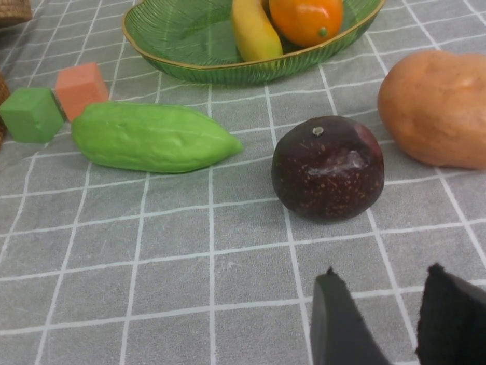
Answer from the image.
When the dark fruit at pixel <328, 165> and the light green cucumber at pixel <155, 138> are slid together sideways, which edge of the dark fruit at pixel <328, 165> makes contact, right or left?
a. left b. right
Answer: a
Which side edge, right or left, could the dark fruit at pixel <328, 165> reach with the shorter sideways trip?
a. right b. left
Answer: a
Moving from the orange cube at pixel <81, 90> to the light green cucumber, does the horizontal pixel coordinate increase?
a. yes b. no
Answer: a
